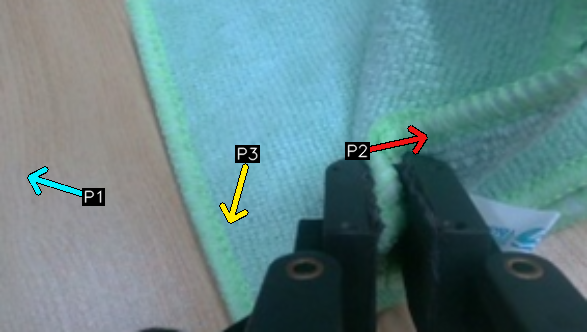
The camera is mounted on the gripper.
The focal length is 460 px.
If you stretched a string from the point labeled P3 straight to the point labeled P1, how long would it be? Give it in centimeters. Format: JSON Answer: {"answer_cm": 6.4}
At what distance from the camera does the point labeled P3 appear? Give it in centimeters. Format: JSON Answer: {"answer_cm": 12.7}
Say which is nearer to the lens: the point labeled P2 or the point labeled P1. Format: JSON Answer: {"answer": "point labeled P2"}
